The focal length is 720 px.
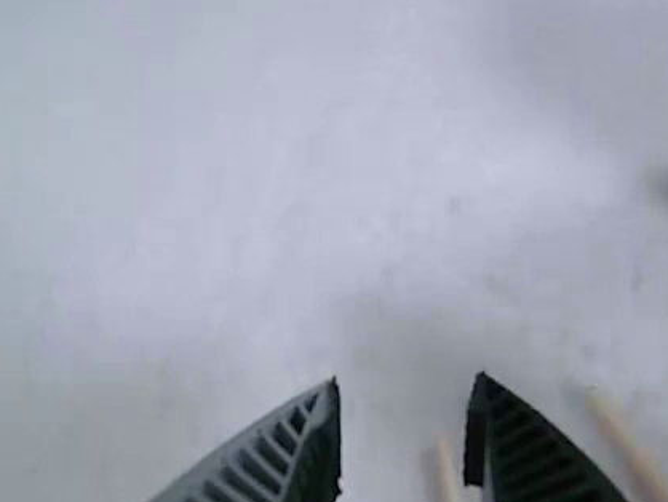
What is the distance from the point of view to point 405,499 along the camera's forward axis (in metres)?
0.223

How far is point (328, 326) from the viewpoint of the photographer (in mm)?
255

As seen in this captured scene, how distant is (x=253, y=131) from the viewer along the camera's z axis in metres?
0.302

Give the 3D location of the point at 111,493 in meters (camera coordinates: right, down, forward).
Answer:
(-0.070, 0.076, 0.231)

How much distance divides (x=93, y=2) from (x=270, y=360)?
0.667ft

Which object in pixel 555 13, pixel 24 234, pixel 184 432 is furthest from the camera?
pixel 555 13

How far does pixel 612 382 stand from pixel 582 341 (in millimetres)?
17

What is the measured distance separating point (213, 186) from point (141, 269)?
4.3 centimetres

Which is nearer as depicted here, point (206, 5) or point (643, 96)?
point (643, 96)

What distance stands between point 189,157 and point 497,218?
0.126 meters

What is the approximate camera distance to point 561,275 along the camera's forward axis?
258 mm

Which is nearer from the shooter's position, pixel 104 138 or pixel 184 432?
pixel 184 432

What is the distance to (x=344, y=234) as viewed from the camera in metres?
0.274

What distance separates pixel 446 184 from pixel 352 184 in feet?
0.122

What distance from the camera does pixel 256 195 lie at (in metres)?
0.286

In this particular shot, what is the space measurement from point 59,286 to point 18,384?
3.8 centimetres

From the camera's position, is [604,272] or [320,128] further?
[320,128]

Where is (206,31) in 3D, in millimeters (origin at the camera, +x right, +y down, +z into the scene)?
(-57, -99, 334)

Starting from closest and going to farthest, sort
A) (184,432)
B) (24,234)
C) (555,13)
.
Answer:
(184,432) < (24,234) < (555,13)

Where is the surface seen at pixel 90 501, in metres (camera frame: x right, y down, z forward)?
(-0.076, 0.078, 0.230)

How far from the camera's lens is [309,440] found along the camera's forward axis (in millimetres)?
111

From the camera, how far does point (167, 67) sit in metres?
0.324

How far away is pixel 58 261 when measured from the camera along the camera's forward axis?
10.89 inches
